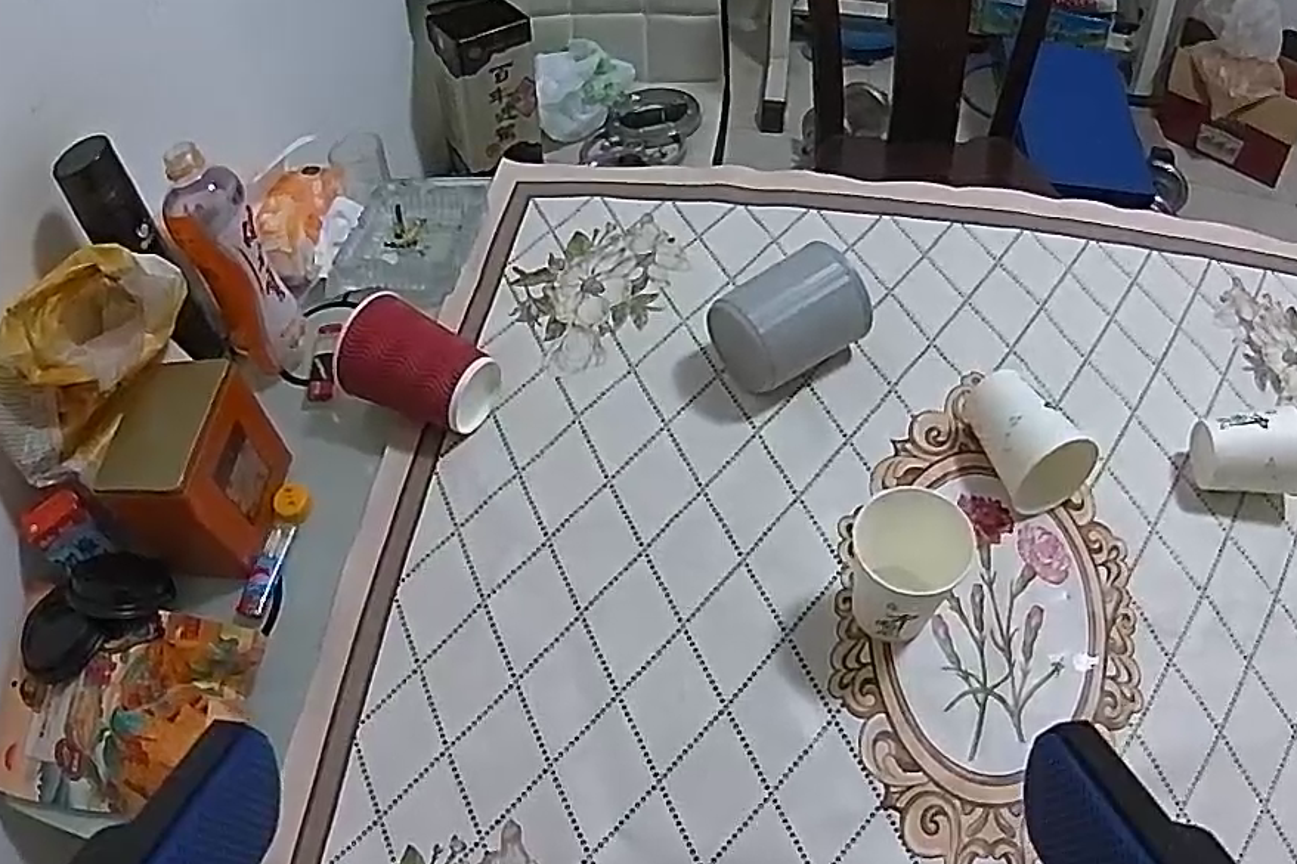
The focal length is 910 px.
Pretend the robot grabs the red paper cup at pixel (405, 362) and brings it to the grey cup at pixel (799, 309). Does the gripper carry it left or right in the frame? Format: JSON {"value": "right"}
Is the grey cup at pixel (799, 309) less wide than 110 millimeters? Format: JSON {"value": true}
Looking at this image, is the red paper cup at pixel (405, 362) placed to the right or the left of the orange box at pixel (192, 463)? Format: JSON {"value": "right"}
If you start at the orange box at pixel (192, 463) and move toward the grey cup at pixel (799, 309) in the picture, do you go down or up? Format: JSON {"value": "up"}
